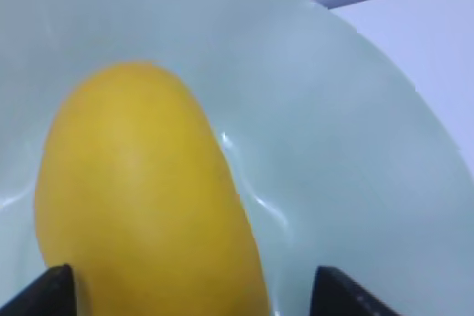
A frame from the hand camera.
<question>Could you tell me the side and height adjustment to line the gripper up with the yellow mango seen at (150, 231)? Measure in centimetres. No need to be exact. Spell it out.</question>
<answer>One centimetre to the left, then two centimetres up.</answer>
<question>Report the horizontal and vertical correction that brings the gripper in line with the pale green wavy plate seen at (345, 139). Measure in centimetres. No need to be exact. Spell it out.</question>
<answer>Five centimetres to the right, then three centimetres up.</answer>
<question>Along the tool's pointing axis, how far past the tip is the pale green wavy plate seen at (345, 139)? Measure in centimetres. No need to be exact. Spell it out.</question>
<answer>Five centimetres.</answer>
